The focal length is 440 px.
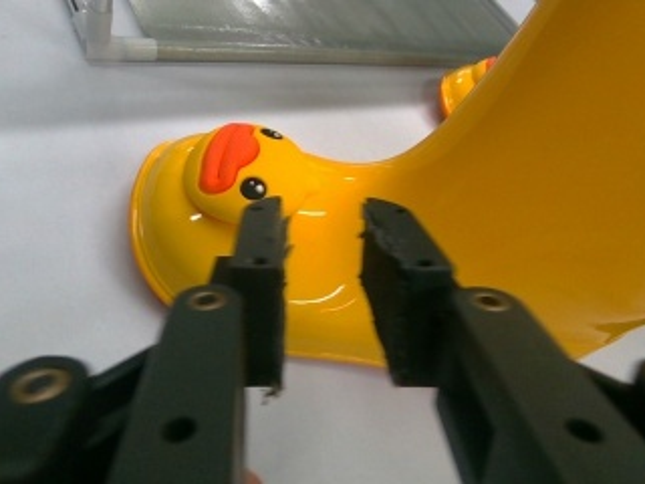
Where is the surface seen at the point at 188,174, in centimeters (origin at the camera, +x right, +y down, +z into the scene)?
(-4.8, -2.4, 15.3)

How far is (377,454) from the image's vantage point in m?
0.173

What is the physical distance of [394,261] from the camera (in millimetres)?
89

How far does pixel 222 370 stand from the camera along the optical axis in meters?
0.061

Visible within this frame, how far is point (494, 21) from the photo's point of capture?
51.1 centimetres

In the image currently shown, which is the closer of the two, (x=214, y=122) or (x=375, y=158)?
(x=214, y=122)

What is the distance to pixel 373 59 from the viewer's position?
0.331 m

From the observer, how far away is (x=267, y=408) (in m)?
0.163

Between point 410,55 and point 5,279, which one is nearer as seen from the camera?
point 5,279

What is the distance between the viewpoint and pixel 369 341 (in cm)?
17.7

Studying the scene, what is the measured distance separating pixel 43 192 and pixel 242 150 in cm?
8.5

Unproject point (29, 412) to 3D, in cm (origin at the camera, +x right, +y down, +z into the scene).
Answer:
(-3.8, 2.2, 5.4)

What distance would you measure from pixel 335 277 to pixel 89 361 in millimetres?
91

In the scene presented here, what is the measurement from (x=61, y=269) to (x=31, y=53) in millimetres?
117

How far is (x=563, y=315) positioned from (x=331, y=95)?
0.615 feet

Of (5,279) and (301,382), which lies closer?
(5,279)

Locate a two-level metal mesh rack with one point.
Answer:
(313, 31)

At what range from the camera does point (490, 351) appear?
0.066m
